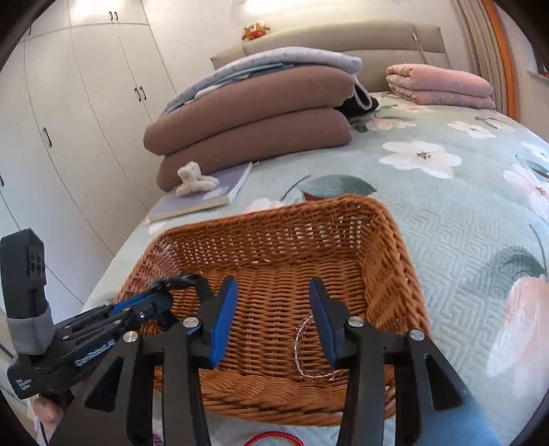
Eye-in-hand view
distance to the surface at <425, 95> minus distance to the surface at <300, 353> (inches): 21.5
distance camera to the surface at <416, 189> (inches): 10.8
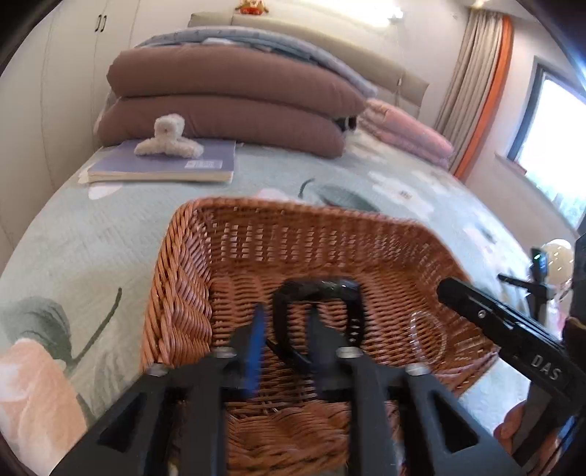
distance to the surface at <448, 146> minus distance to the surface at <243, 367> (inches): 39.5
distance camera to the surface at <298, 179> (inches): 15.6
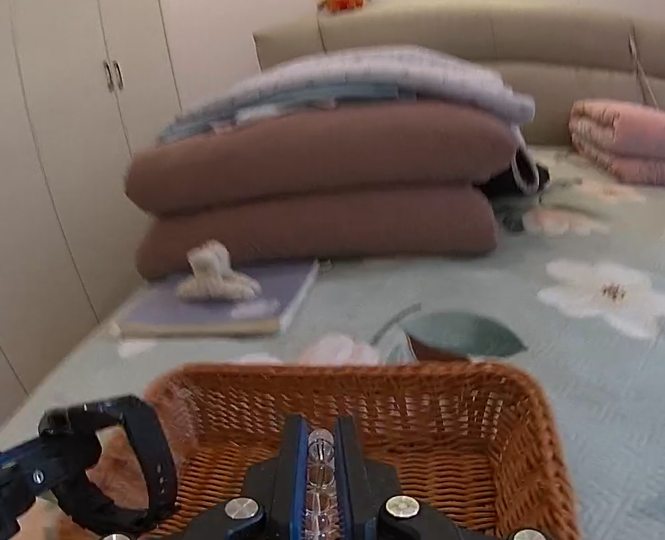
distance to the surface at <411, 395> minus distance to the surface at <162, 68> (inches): -57.7
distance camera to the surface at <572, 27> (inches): 49.1
